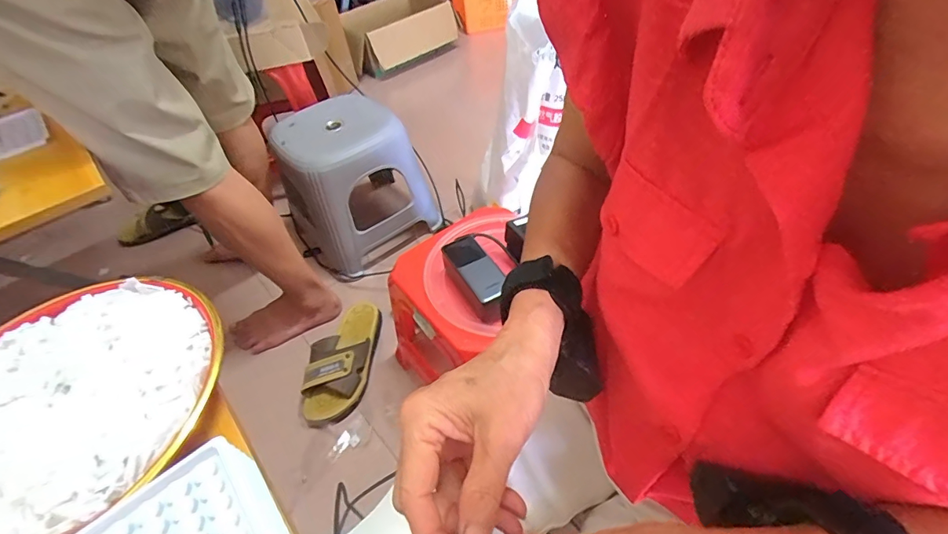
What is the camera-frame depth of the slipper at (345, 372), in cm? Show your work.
Edge pixels: (353, 305), (324, 426)
Physical span across the line of sight ≈ 24.3 cm
Span in pixels = √((353 - 324)² + (426 - 305)²) = 124 px
Focal length ≈ 450 px
Distance = focal length × physical span / span in pixels = 450 × 24.3 / 124 = 88.2 cm
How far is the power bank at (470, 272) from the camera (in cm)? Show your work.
Edge pixels: (452, 241), (498, 299)
Physical span across the line of sight ≈ 10.9 cm
Span in pixels = √((498 - 452)² + (299 - 241)²) = 74 px
Distance = focal length × physical span / span in pixels = 450 × 10.9 / 74 = 66.3 cm
